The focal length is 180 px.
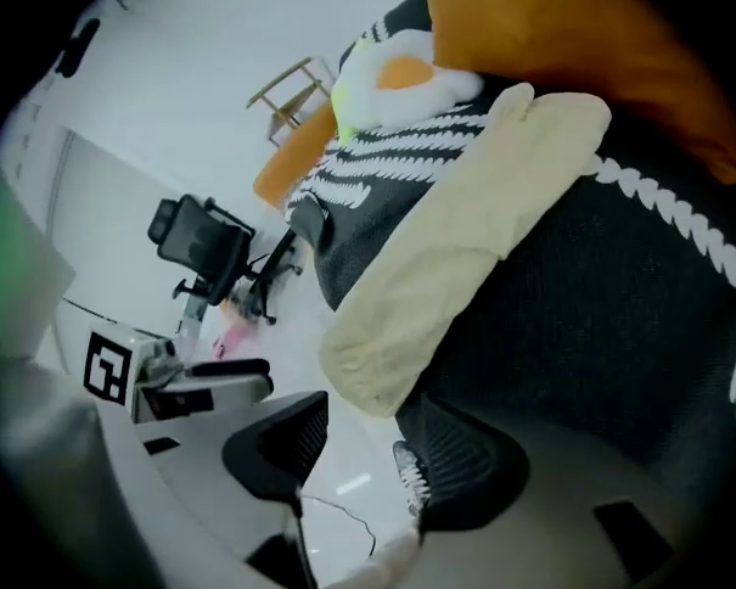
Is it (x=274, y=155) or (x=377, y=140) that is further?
(x=274, y=155)

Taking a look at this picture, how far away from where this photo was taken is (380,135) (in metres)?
0.366

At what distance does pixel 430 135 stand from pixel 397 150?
62 mm

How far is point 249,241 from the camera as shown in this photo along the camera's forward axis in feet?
3.566

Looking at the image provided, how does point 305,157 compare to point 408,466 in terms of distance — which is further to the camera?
point 305,157

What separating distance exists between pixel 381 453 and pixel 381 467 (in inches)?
2.05

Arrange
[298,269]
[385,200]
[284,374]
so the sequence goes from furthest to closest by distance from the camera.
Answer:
1. [298,269]
2. [284,374]
3. [385,200]

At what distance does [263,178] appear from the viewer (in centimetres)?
65.5

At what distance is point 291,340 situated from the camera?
3.647 ft

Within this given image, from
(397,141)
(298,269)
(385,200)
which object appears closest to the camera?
(385,200)

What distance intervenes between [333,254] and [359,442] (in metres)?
0.652

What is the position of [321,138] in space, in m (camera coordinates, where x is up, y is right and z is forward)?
(0.676, -0.203, 0.655)

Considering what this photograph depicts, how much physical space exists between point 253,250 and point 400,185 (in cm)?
168.6

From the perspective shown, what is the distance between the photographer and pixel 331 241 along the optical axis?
0.281 metres

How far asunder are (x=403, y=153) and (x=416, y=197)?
0.132 m

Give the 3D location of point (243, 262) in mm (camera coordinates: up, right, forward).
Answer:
(216, -814, 1082)

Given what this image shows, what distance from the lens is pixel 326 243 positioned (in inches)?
11.16

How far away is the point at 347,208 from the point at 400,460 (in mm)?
601

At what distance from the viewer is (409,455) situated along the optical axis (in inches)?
14.66

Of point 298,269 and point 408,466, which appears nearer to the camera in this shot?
point 408,466

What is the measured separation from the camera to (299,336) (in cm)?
107.3

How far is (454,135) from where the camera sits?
0.210 meters

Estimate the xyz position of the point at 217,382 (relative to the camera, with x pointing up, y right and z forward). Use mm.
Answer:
(-76, -133, 127)
